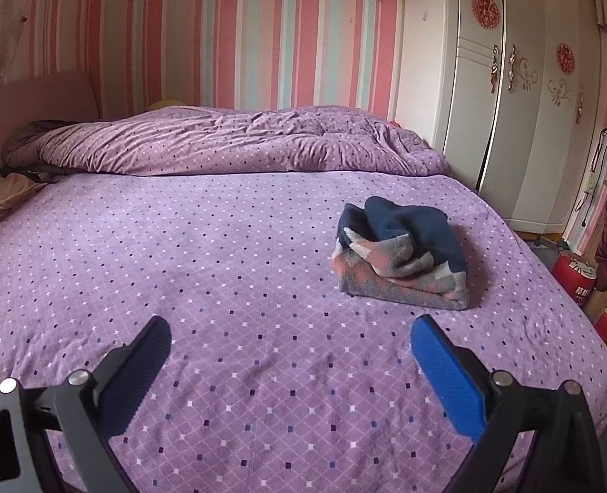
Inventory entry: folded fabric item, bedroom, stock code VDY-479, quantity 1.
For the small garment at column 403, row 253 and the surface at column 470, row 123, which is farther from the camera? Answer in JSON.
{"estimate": "surface at column 470, row 123"}
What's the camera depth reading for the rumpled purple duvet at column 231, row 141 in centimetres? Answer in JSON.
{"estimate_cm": 103.7}
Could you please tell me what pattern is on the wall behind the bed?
The wall has a pattern of vertical stripes.
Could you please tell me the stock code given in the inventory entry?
It is VDY-479.
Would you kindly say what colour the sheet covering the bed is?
The sheet covering the bed is purple.
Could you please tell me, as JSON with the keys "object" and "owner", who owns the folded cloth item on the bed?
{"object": "folded cloth item on the bed", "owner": "cannot be determined from the photo"}
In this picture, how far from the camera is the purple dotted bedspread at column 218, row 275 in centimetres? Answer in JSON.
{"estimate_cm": 56.1}
